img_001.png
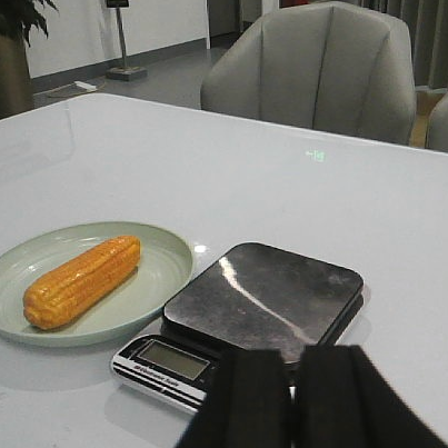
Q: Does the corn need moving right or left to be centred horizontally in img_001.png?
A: right
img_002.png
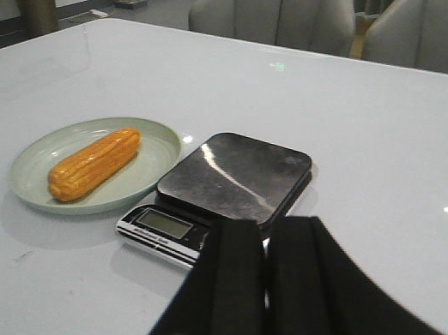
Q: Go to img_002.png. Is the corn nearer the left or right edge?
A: left
